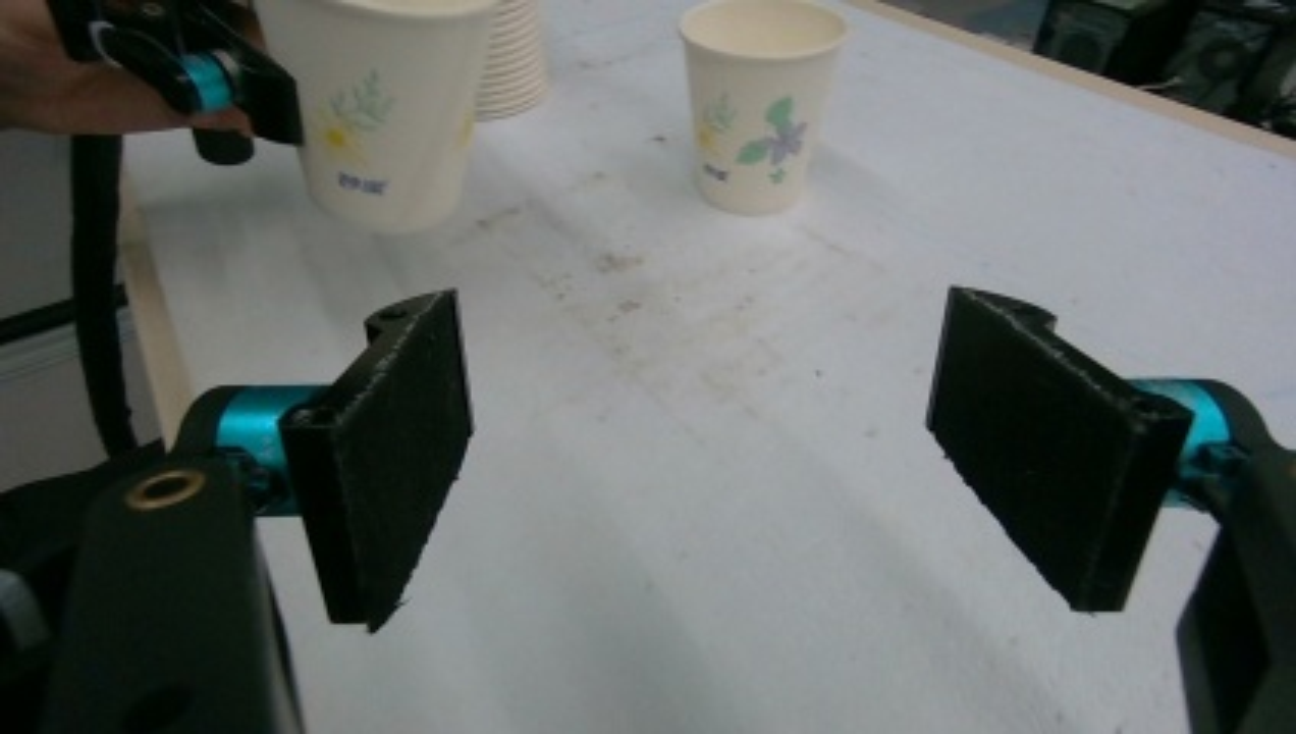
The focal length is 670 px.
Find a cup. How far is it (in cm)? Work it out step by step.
Position in the image: (741, 59)
Opposite edges: (692, 107), (823, 107)
Apparent span = 823 - 692 = 131 px
True span ~ 5.7 cm
Depth = focal length * true span / apparent span = 670 * 5.7 / 131 = 29.2 cm
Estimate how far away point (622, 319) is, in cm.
27.6
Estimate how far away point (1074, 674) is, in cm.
17.5
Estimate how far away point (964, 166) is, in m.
0.350
